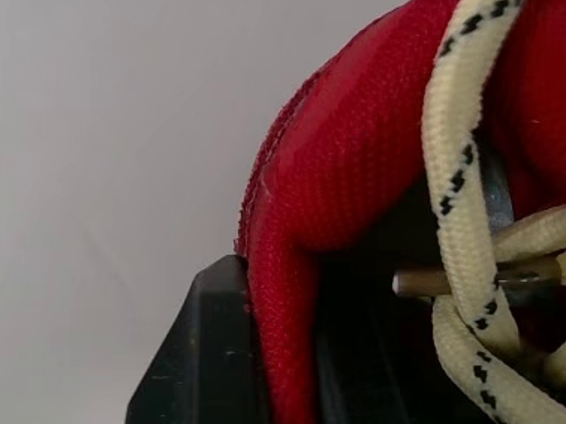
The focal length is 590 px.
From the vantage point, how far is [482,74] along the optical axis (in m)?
0.062

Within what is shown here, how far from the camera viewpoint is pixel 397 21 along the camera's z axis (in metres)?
0.066

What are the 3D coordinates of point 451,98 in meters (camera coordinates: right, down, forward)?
(0.016, -0.011, 0.061)

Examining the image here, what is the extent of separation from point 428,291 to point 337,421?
0.022 metres

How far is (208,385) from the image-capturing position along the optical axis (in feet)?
0.191

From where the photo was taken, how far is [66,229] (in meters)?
0.109

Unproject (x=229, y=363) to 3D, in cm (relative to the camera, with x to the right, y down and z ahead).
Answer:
(-0.6, 1.6, 6.1)

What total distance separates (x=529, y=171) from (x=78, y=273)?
77 mm

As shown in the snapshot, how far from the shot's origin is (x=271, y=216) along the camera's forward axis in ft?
0.223

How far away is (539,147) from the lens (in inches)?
2.77

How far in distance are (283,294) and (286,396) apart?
0.011 meters

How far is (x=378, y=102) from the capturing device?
0.063 meters

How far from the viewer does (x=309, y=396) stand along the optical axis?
0.201 ft

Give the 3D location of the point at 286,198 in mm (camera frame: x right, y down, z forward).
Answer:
(0, -1, 66)

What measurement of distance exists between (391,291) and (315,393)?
0.061 feet

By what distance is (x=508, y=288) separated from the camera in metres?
0.071

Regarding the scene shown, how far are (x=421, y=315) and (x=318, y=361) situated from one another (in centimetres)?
1.6

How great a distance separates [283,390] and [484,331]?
0.023 meters
